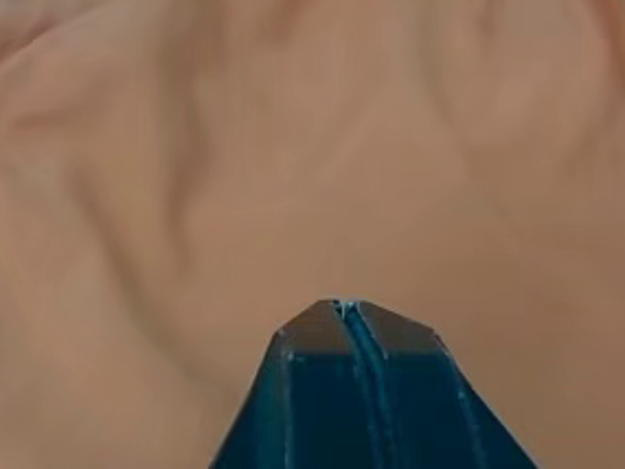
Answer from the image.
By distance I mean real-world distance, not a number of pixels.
Operator: Compute the norm of the vector from point (536, 104) to point (205, 36).
Robot: Around 74mm
Operator: How far is point (389, 382) away from point (97, 174)?
Robot: Around 112mm
Operator: So how far away from us is point (523, 292) in this picture?
Robot: Around 169mm
Operator: Report the point-to-point distance between point (231, 62) and point (404, 380).
Robot: Around 132mm
Operator: Which of these two is further from the camera: point (404, 380), point (205, 36)?
Robot: Point (205, 36)
Operator: Tell me if point (231, 62) is nearer to the camera than 320mm.
Robot: Yes
